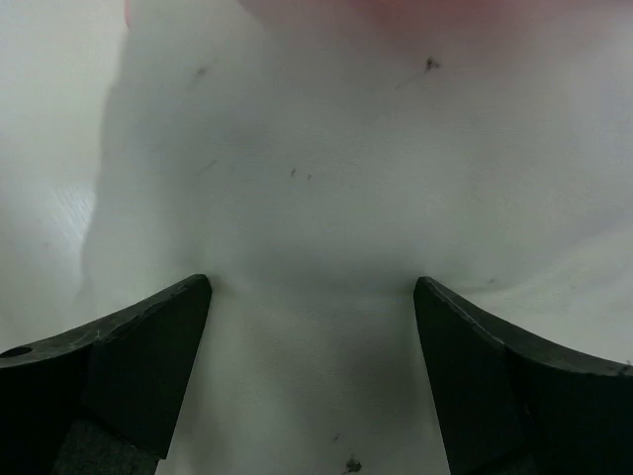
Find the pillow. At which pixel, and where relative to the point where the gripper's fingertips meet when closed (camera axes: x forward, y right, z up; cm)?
(316, 178), offset (-0.8, 0.4, 4.0)

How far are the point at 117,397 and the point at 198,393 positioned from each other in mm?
61

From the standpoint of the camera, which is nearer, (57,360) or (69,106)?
(57,360)

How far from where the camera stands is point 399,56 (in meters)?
0.138

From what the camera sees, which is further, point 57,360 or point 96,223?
point 96,223

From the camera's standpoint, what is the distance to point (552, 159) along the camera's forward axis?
0.464 ft

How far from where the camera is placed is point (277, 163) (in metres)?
0.141

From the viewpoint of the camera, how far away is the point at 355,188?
141 millimetres

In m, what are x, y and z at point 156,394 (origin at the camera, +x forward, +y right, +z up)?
(0.105, -0.045, -0.043)

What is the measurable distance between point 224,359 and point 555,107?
0.503 feet

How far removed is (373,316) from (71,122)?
0.130 metres

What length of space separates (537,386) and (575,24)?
5.40 inches

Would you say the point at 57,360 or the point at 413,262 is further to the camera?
the point at 413,262

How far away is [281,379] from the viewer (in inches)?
5.62

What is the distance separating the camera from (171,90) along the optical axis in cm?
13.7

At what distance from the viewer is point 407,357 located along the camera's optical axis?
5.68 inches

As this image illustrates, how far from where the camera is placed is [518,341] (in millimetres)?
82

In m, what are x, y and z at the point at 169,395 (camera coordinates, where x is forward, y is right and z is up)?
(0.114, -0.045, -0.047)
